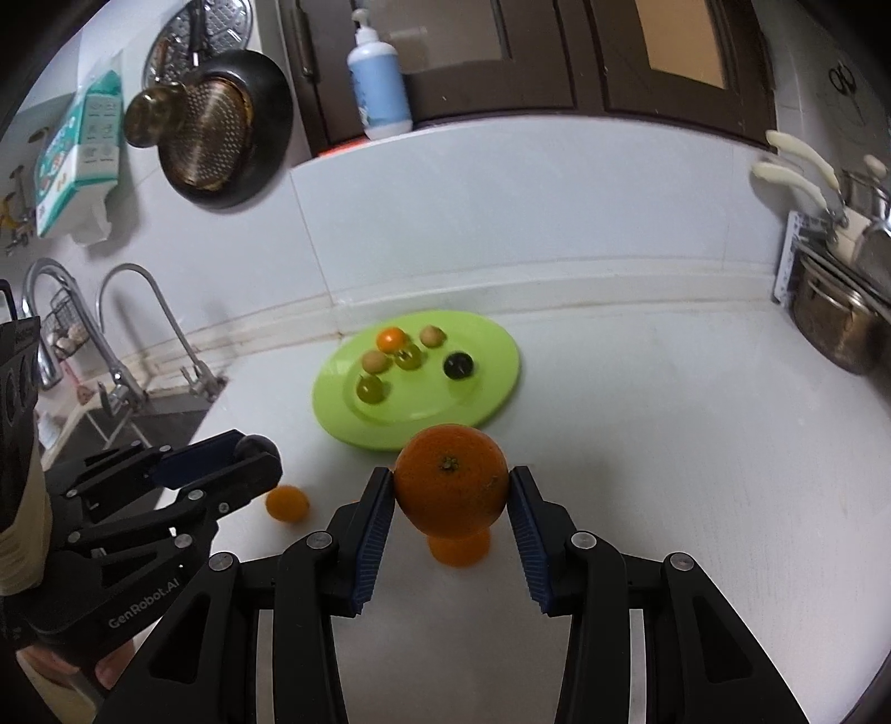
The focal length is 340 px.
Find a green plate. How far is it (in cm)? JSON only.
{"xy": [490, 390], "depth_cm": 31.2}
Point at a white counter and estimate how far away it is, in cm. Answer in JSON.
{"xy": [641, 446], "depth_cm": 25.1}
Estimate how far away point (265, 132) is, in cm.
27.0
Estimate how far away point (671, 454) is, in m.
0.238
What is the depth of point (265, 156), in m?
0.295
